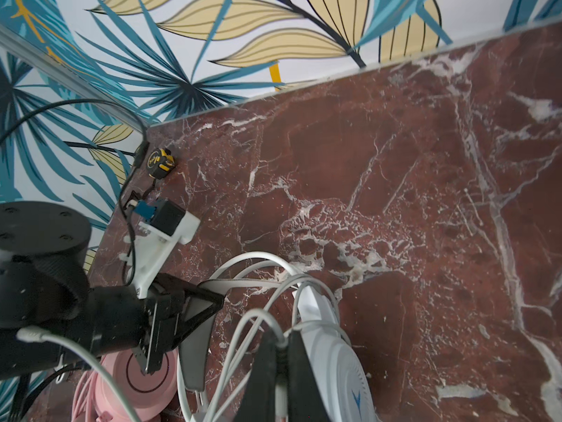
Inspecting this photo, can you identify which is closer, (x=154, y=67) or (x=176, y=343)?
(x=176, y=343)

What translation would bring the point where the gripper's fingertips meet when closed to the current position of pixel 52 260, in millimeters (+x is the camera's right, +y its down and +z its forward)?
(-140, -20, 52)

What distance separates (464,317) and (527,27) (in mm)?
298

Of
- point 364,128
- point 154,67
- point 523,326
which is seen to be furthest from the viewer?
point 154,67

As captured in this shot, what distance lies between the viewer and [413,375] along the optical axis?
214 mm

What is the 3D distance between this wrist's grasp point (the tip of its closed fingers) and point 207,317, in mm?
214

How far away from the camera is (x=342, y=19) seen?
321 millimetres

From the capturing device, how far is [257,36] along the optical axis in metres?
0.37

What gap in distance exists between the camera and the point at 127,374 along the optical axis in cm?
28.5

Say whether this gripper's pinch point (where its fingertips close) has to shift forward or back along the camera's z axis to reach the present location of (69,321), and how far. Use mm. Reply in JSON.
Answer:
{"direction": "forward", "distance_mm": 88}

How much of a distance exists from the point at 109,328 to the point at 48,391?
542 mm

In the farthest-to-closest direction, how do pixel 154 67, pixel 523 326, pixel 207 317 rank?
pixel 154 67
pixel 207 317
pixel 523 326

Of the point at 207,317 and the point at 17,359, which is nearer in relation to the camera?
the point at 17,359

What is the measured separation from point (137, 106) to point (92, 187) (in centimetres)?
24.8

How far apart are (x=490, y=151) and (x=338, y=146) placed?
0.531 ft

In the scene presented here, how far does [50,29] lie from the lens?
471mm

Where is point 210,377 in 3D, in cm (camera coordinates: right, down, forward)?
(-9.5, 20.7, 32.0)

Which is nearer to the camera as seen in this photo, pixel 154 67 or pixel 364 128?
pixel 364 128

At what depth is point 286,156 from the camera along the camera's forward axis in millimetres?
374

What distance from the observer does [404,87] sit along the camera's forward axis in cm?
30.6

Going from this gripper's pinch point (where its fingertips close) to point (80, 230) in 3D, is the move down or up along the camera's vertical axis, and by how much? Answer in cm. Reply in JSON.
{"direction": "up", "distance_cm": 3.6}

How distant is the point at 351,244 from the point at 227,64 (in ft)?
1.25

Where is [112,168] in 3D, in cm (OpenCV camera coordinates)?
(-49.7, -11.9, 69.5)

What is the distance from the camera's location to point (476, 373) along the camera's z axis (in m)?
0.19

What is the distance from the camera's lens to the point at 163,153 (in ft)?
1.74

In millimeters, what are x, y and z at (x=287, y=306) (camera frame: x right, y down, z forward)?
(7, 109, 295)

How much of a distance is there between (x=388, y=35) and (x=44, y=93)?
0.76 metres
